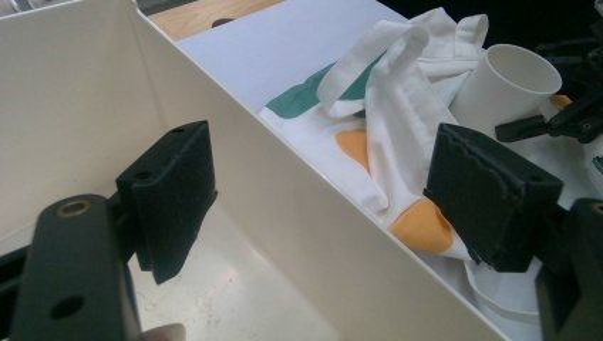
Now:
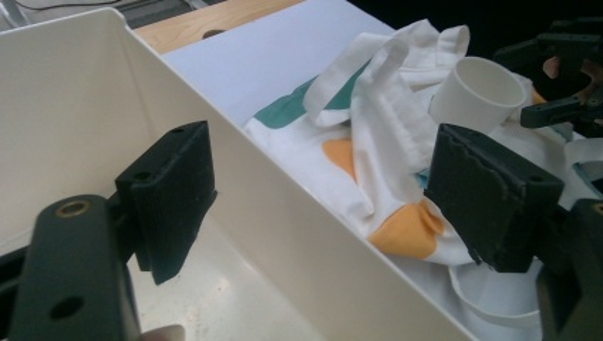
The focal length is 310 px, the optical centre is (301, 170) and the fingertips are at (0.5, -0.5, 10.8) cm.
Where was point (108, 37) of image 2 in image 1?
[120, 23]
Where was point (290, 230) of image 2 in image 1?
[306, 221]
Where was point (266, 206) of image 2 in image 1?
[281, 196]
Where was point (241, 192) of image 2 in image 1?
[253, 181]
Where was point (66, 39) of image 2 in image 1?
[75, 24]
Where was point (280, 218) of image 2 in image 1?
[296, 208]
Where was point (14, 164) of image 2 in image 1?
[21, 155]
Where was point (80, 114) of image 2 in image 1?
[89, 104]
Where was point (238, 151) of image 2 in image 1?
[252, 138]
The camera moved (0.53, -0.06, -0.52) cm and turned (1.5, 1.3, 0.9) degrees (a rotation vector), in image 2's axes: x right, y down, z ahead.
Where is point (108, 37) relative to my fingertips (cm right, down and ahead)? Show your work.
Same point in image 1: (120, 23)
Lens distortion: small
Without the rotation = (120, 23) rotated by (-1.5, -1.3, -0.9) degrees = (110, 34)
Parallax in y = 34 - 37 = -3 px, too small to triangulate
Estimated depth ≈ 19.3 cm
Right of the camera ≈ -12.2 cm
Down from the camera ≈ -8.4 cm
Offset = (right, down, depth) - fingertips = (-12.2, -8.4, 19.3) - (0.5, -0.5, 10.8) = (-12.7, -7.9, 8.5) cm
Would closing now pinch that exact spot? no
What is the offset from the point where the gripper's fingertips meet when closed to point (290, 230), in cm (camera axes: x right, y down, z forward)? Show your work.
Same point in image 1: (306, 221)
Lens distortion: small
Without the rotation = (306, 221) rotated by (-1.5, -1.3, -0.9) degrees = (300, 229)
Parallax in x = 300 - 290 = 10 px
Pixels from centre = 300 - 301 = -1 px
Depth = (focal length × move right - pixels from centre × move ahead) / parallax = (310 × 0.53 - (-1) × (-0.52)) / 10 = (164.3 - 0.52) / 10 = 163.78 / 10 = 16.4 cm
Right of the camera = (x - centre x) × depth / focal length = (290 - 301) × 16.4 / 310 = -0.6 cm
Down from the camera = (y - centre y) × depth / focal length = (230 - 170) × 16.4 / 310 = 3.2 cm
Offset = (right, down, depth) - fingertips = (-0.6, 3.2, 16.4) - (0.5, -0.5, 10.8) = (-1.1, 3.7, 5.6) cm
Would closing now pinch that exact spot? no
